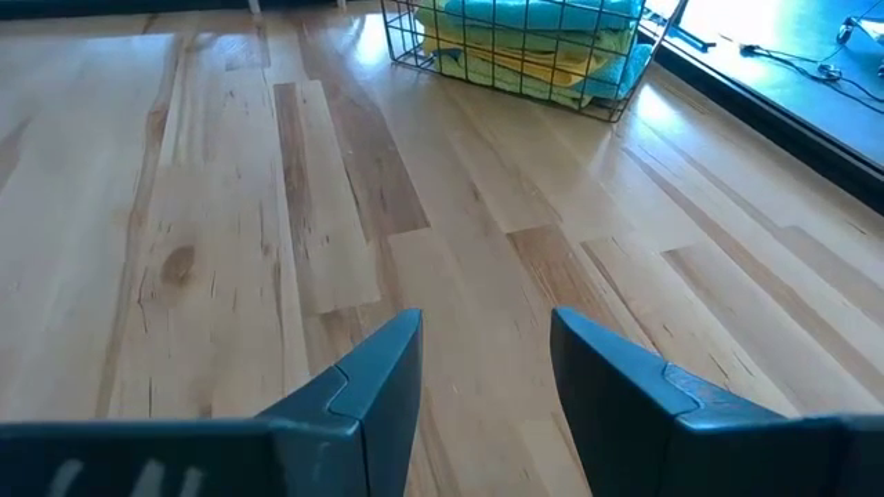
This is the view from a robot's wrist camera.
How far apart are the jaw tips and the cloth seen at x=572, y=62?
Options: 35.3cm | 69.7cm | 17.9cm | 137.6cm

35.3cm

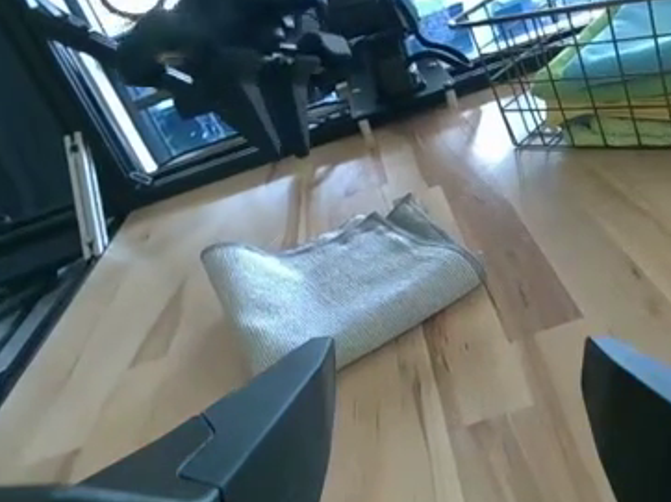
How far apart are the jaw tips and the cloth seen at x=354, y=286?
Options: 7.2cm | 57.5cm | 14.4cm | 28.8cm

28.8cm

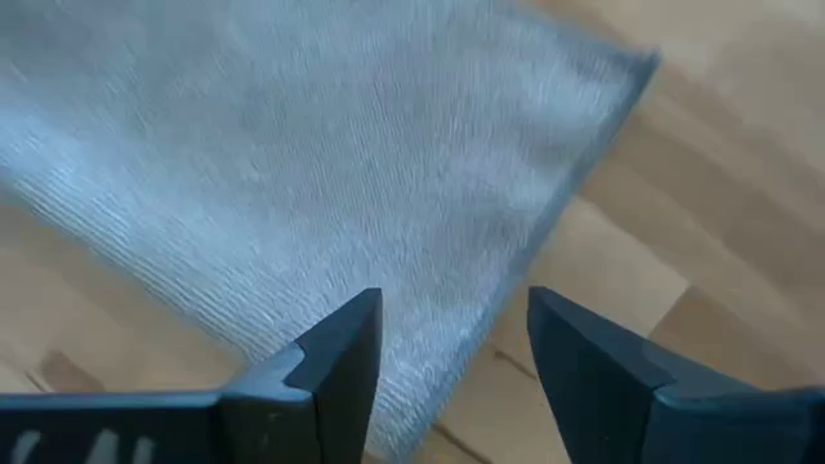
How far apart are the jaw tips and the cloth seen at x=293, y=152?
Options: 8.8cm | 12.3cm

8.8cm

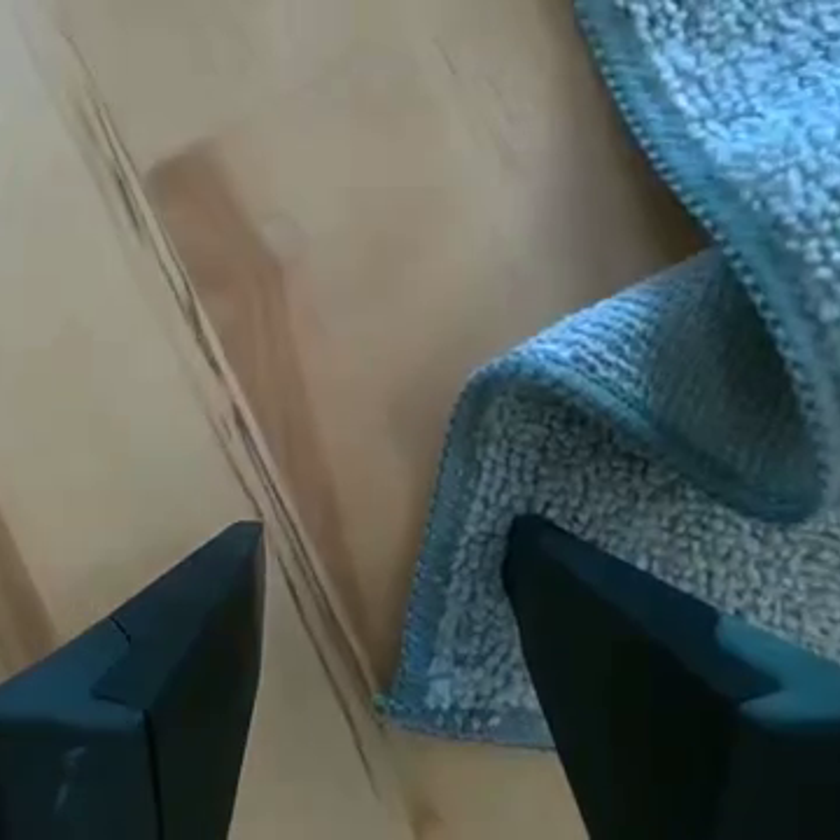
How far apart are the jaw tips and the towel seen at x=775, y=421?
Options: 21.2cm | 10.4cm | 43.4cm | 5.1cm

5.1cm

